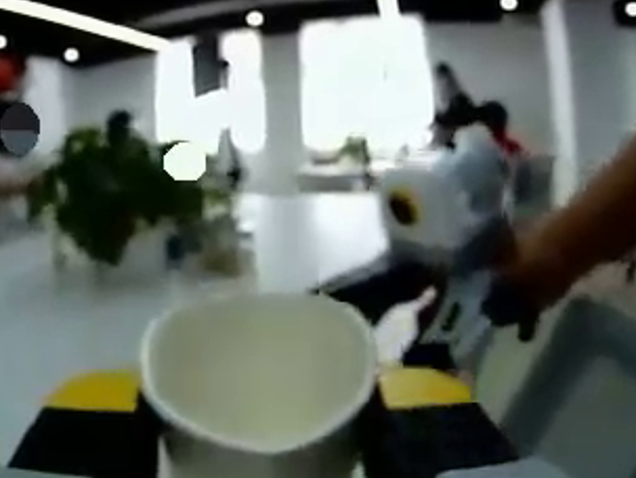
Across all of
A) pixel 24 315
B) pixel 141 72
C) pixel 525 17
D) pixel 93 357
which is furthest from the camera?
pixel 141 72

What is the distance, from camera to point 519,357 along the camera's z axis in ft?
1.630

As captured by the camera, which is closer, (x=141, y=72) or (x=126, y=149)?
(x=126, y=149)

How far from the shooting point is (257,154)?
547.5 cm

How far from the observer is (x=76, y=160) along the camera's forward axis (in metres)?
0.690

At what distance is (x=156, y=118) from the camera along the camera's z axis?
18.484ft

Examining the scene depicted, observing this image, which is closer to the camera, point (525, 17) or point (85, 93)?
point (525, 17)

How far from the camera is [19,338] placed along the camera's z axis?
1.736 ft

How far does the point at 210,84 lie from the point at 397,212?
2.037 metres

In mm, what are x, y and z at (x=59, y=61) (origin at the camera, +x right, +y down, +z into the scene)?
(-4002, -2728, 5745)

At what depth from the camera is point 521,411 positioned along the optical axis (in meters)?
0.310

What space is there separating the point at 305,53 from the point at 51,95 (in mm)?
3762

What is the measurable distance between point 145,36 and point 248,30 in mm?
1368

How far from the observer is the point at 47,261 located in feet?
3.083

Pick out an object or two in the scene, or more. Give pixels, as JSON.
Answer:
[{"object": "white paper cup", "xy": [259, 437]}]

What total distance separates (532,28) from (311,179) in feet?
11.157

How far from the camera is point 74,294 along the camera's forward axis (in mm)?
725

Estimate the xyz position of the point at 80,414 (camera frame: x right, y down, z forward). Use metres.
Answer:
(-0.049, 0.040, 0.083)
